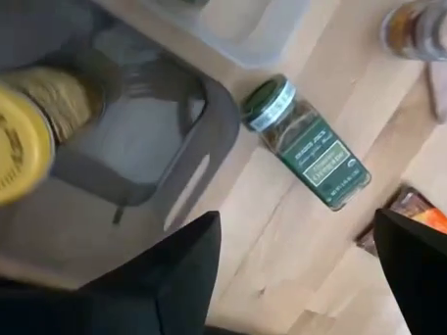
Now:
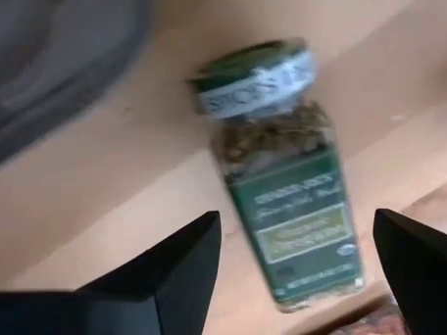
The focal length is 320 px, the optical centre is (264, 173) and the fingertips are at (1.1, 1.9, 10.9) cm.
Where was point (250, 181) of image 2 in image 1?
[288, 150]
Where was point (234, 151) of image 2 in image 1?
[274, 141]
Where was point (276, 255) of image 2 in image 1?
[317, 180]
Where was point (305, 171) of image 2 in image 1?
[311, 134]
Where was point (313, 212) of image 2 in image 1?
[325, 151]
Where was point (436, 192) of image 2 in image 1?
[398, 110]
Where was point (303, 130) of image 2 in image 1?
[302, 116]
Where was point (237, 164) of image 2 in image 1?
[278, 146]
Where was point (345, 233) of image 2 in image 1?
[346, 154]
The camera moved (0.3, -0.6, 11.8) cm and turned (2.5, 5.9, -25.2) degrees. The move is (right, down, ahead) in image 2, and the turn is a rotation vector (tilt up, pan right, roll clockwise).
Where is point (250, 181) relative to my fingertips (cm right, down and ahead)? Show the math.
Same point in image 1: (288, 150)
Lens distortion: small
With the camera's turn undone = (288, 150) rotated by (-2.5, -5.9, 25.2) degrees = (260, 169)
Parallax in y = 169 - 181 = -12 px
Pixels from centre = 169 - 173 = -4 px
Depth = (focal length × move down - pixels from centre × move ahead) / parallax = (320 × (-0.6) - (-4) × 11.8) / (-12) = (-192 - (-47.2)) / (-12) = -144.8 / (-12) = 12.1 cm
Right of the camera = (x - centre x) × depth / focal length = (250 - 264) × 12.1 / 320 = -0.5 cm
Down from the camera = (y - centre y) × depth / focal length = (181 - 173) × 12.1 / 320 = 0.3 cm
Offset = (right, down, depth) - fingertips = (-0.5, 0.3, 12.1) - (1.1, 1.9, 10.9) = (-1.6, -1.6, 1.2) cm
Would the fingertips close on that exact spot? no
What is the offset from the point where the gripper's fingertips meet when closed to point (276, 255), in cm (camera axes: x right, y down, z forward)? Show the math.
Same point in image 1: (317, 180)
Lens distortion: small
With the camera's turn undone = (317, 180) rotated by (-2.5, -5.9, 25.2) degrees = (274, 208)
Parallax in y = 208 - 255 = -47 px
Pixels from centre = 208 - 173 = 35 px
Depth = (focal length × move down - pixels from centre × move ahead) / parallax = (320 × (-0.6) - 35 × 11.8) / (-47) = (-192 - 413) / (-47) = -605 / (-47) = 12.9 cm
Right of the camera = (x - centre x) × depth / focal length = (276 - 264) × 12.9 / 320 = 0.5 cm
Down from the camera = (y - centre y) × depth / focal length = (255 - 173) × 12.9 / 320 = 3.3 cm
Offset = (right, down, depth) - fingertips = (0.5, 3.3, 12.9) - (1.1, 1.9, 10.9) = (-0.6, 1.4, 2.0) cm
Would the fingertips close on that exact spot? no
